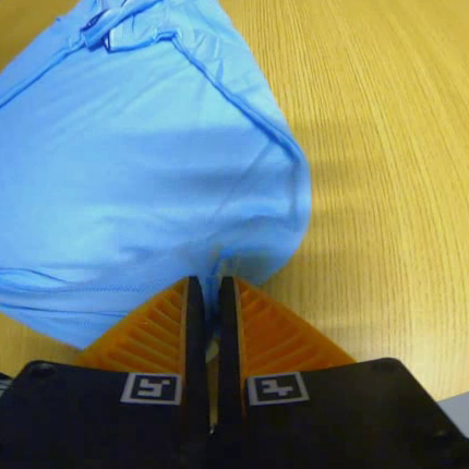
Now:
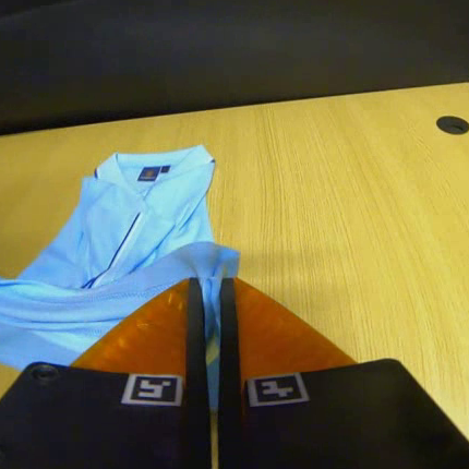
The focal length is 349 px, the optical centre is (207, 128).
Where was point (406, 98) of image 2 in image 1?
out of view
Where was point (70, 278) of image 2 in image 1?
[83, 38]
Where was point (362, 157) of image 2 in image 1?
out of view
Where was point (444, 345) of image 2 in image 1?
[425, 68]
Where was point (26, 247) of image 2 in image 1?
[41, 34]
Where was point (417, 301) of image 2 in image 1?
[392, 38]
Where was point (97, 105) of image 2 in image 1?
out of view
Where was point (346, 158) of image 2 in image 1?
out of view
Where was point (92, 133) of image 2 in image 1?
out of view
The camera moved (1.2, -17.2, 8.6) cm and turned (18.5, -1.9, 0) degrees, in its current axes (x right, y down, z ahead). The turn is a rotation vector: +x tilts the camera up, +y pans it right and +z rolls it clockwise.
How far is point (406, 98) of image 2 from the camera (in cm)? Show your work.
Same point in image 1: out of view, so can't triangulate
Estimated depth ≈ 52.7 cm
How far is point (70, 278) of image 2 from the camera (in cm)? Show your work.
Same point in image 1: (83, 38)
Lens distortion: too large to triangulate
Estimated depth ≈ 31.7 cm
